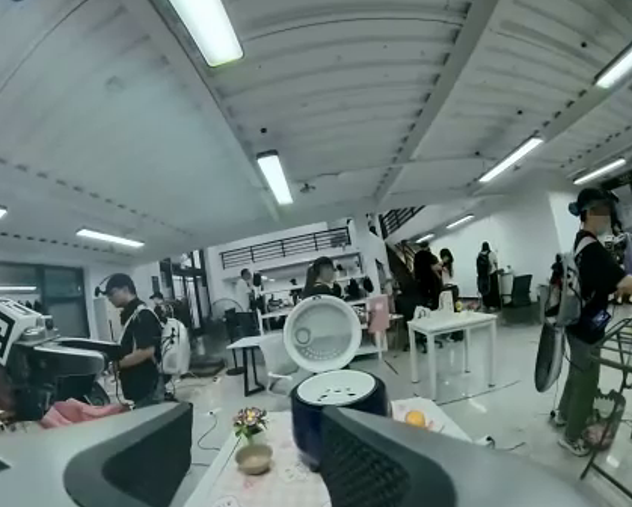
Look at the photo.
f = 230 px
Q: What's the depth of the spot at pixel (207, 296) in this frame?
A: 398 cm
Q: Say the depth of the spot at pixel (171, 254).
A: 401 cm
Q: Let me know the depth of the spot at pixel (222, 334).
A: 386 cm
